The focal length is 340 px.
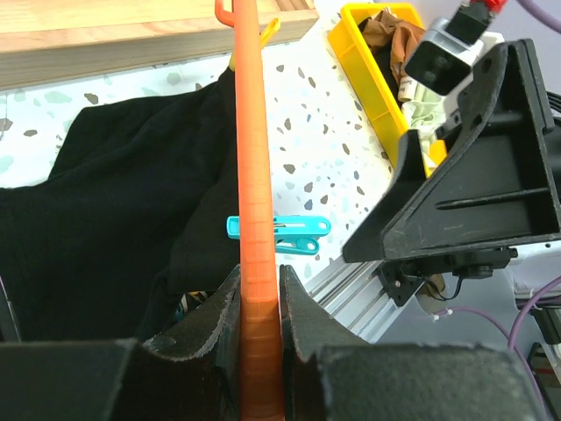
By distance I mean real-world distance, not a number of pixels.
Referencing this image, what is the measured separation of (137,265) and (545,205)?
297mm

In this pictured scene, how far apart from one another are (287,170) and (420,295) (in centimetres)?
30.1

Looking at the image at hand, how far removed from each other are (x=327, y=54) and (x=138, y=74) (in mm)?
339

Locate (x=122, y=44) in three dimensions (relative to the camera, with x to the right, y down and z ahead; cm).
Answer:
(-15.9, -16.4, 32.9)

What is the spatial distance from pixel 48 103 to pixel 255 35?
0.28 meters

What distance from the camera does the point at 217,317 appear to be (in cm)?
8.9

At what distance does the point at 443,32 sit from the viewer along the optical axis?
0.22 meters

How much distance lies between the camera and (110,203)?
0.30 metres

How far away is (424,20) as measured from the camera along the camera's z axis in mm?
697

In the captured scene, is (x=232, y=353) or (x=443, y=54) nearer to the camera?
(x=232, y=353)

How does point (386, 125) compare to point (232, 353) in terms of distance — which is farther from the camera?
point (386, 125)

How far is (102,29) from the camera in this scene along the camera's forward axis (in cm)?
31.3

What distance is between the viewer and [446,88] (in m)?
0.24

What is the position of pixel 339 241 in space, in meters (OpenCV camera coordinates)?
(0.076, 0.040, 0.489)

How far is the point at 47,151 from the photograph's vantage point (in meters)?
0.31

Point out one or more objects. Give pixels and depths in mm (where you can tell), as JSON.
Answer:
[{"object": "teal clip", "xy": [280, 234]}, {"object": "black cloth", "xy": [104, 219], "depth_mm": 292}]

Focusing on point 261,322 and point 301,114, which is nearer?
point 261,322

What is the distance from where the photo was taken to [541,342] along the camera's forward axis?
2.476 ft
